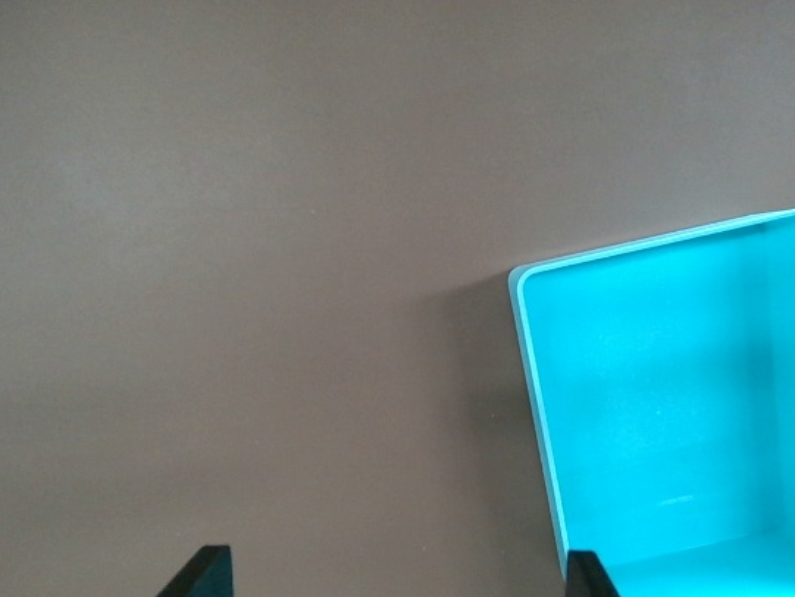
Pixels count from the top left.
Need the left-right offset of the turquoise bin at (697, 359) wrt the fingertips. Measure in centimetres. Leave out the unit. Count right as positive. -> +24.1
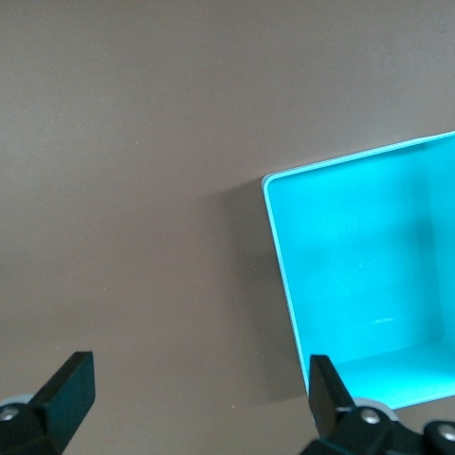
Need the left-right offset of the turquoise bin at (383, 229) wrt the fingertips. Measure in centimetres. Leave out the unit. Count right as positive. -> +22.9
